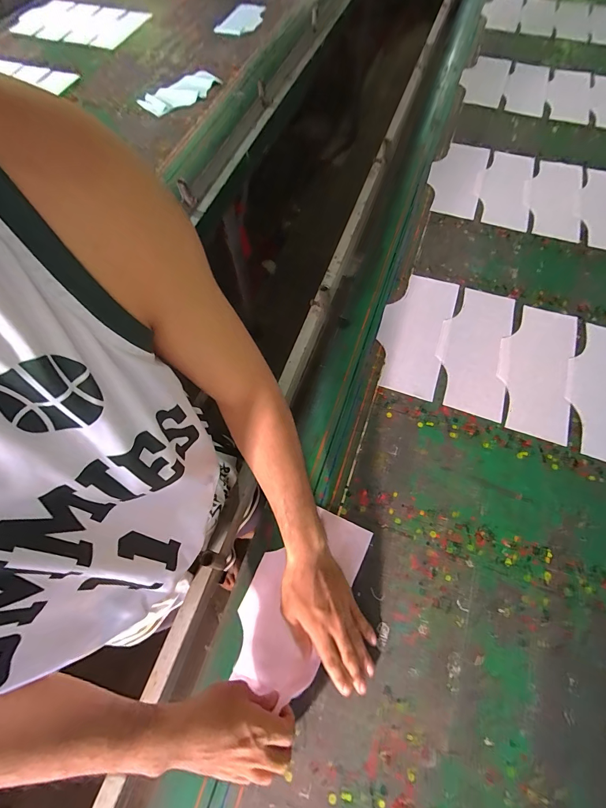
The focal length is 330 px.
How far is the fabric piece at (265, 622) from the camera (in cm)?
49.6
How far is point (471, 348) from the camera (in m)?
0.67
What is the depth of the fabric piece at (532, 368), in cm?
64.3
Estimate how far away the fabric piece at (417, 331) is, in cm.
68.2
